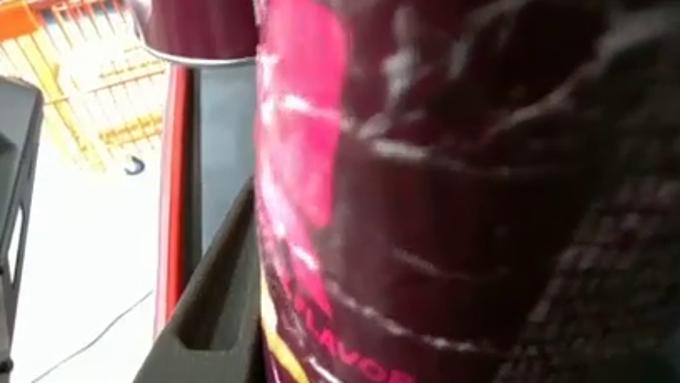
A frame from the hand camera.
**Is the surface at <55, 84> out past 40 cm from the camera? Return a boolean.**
true

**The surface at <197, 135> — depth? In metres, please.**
0.243 m

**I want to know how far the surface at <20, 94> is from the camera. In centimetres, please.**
50.5 cm

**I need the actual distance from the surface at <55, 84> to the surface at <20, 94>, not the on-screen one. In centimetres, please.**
27.3 cm

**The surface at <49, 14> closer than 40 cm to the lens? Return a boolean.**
false

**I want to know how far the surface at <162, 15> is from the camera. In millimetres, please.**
168 mm

